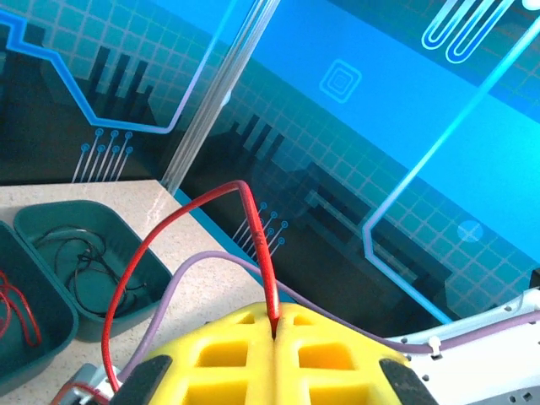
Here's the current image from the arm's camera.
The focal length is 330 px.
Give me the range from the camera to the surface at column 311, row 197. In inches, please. Roughly 30.6 in
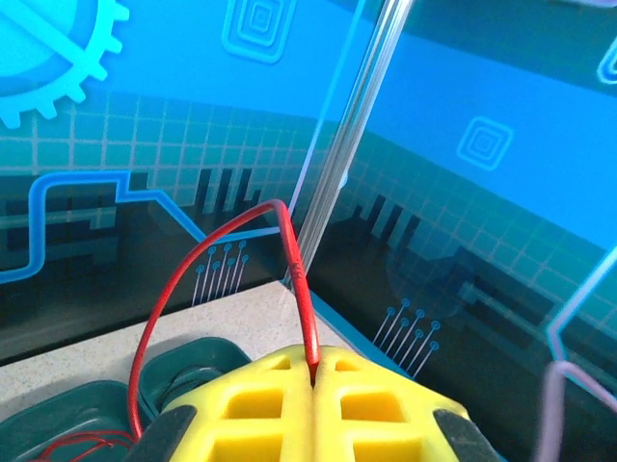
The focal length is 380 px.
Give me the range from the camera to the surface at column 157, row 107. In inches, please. Roughly 19.8 in
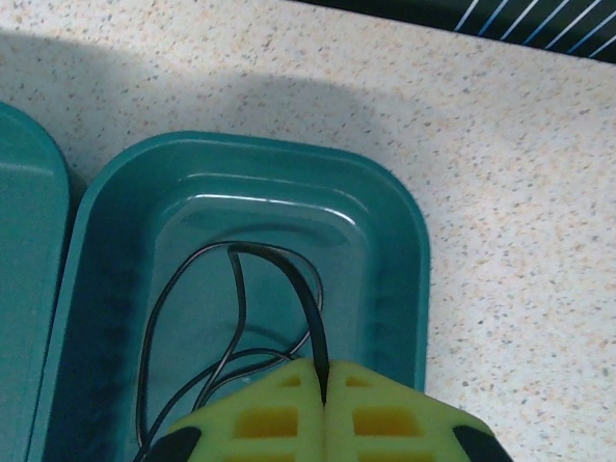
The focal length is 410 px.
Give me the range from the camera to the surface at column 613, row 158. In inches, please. Roughly 11.3 in
